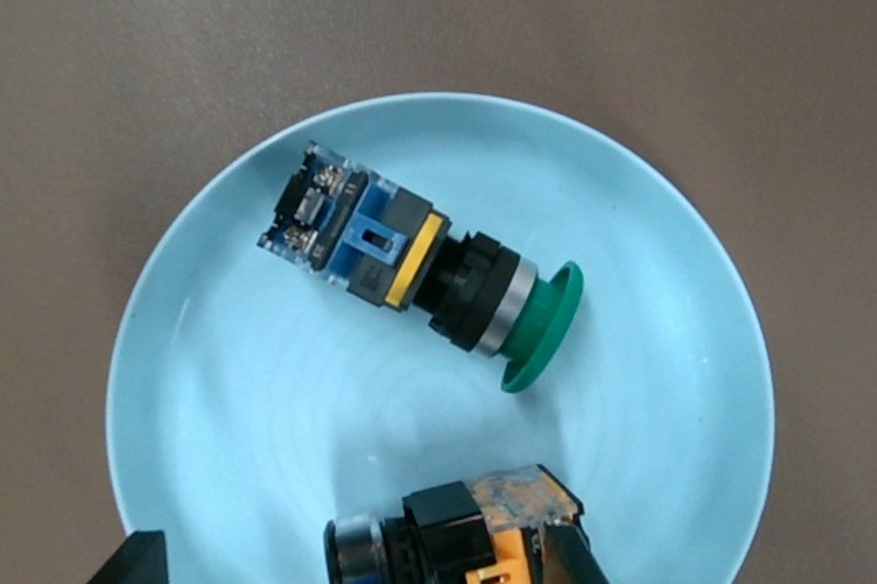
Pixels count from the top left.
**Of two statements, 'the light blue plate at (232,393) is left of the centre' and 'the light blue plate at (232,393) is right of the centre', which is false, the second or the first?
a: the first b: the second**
b

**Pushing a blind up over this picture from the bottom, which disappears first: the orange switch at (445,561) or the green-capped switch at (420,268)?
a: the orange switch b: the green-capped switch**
a

